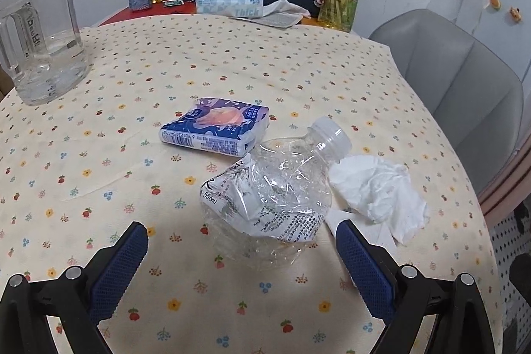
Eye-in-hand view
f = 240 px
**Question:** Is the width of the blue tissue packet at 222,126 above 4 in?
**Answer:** no

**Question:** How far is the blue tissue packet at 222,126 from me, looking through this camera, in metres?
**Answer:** roughly 0.169 m

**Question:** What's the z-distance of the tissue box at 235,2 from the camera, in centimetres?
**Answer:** roughly 40.9 cm

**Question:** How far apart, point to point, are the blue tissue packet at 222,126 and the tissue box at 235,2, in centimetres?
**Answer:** roughly 37.6 cm

